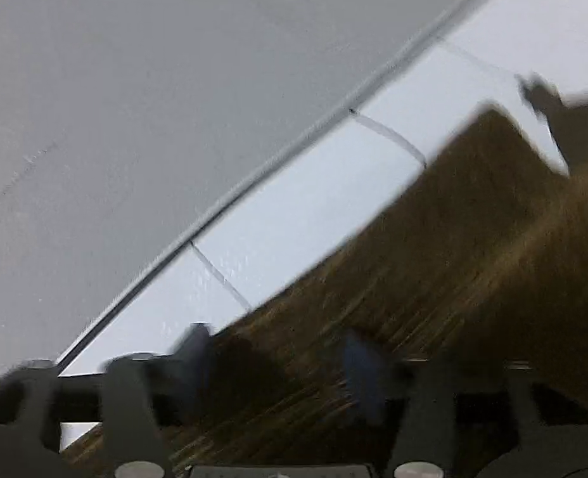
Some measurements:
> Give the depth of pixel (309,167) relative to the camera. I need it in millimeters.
roughly 231 millimeters
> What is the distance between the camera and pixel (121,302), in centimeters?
roughly 21.9 centimeters
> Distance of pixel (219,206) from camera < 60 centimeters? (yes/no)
yes
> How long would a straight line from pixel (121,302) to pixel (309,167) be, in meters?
roughly 0.113 meters
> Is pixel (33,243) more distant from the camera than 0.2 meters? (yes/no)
yes
